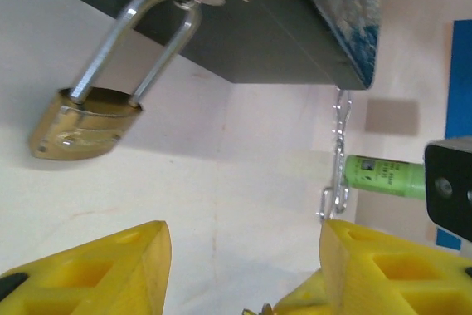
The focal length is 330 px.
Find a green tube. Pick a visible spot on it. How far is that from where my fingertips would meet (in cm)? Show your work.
Where the fingertips would meet: at (245, 234), depth ~ 9.3 cm
Green tube: at (398, 178), depth ~ 44.2 cm
Ahead = object depth - fingertip depth = 44.2 - 9.3 = 34.9 cm
Right of the fingertips ~ 21.5 cm
Down from the fingertips ~ 5.3 cm
Straight-line distance = sqrt(ahead**2 + right**2 + down**2) = sqrt(34.9**2 + 21.5**2 + 5.3**2) = 41.3 cm
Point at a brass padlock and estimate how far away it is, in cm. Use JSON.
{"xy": [86, 119], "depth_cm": 10.3}
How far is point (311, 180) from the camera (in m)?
0.361
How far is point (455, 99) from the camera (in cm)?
59.7
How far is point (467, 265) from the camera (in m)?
0.064
